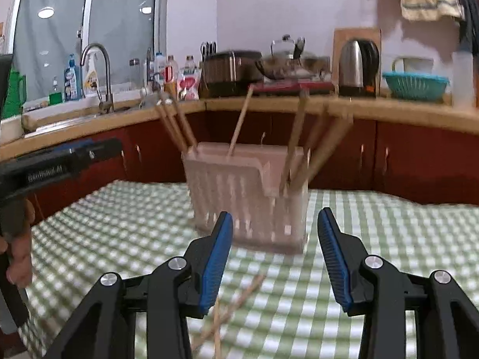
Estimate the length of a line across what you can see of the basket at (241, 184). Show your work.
True size ~ 15.8 cm
Opposite edges: (242, 246), (247, 144)
Apparent size = sqrt((247 - 242)**2 + (246 - 144)**2) = 102 px
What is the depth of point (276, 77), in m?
1.002
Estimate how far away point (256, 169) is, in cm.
30.1
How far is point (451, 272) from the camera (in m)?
0.246
